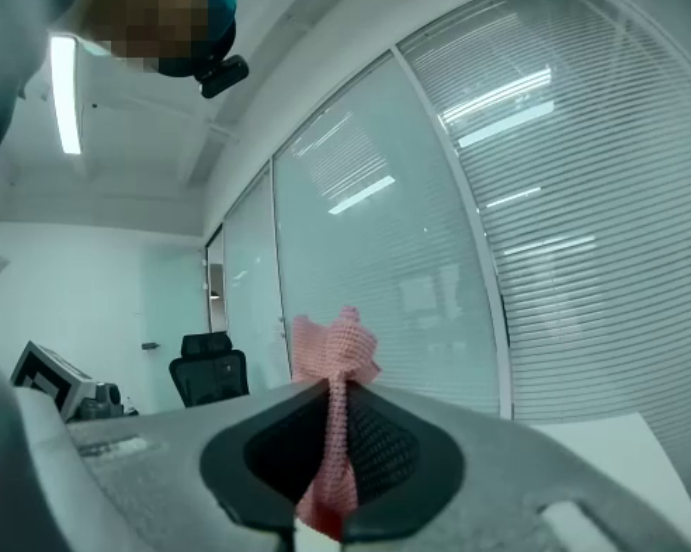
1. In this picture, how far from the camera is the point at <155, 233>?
2.21 m
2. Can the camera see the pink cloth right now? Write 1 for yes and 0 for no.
1
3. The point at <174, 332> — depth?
2.21 m
